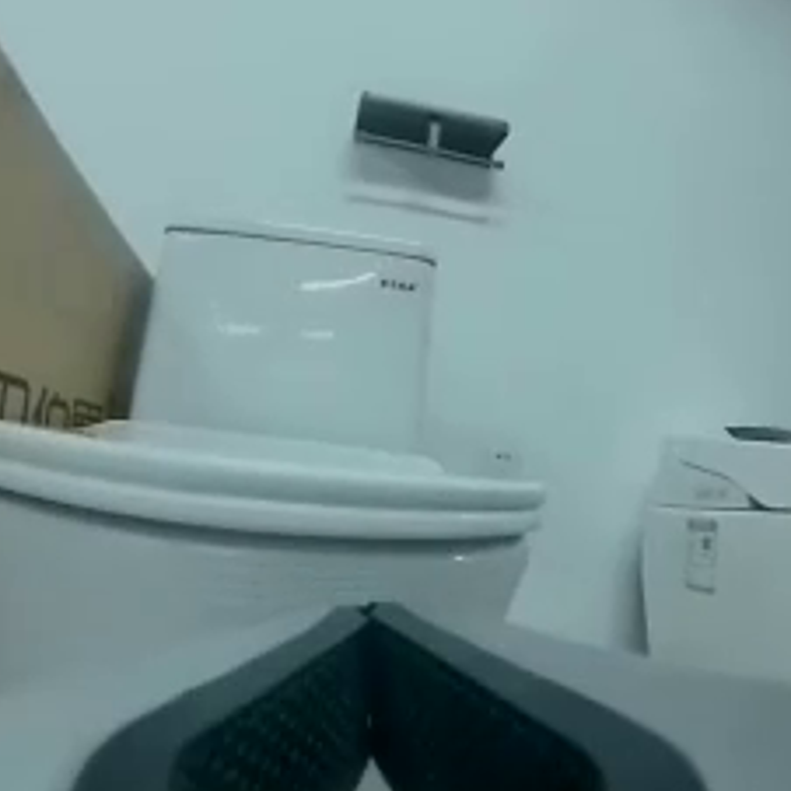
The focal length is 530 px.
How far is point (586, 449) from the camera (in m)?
0.939
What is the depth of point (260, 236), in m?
0.677
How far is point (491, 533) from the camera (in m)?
0.203
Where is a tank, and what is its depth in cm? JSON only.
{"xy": [278, 330], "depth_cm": 65.3}
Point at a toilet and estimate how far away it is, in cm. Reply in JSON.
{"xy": [271, 477], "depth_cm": 15.8}
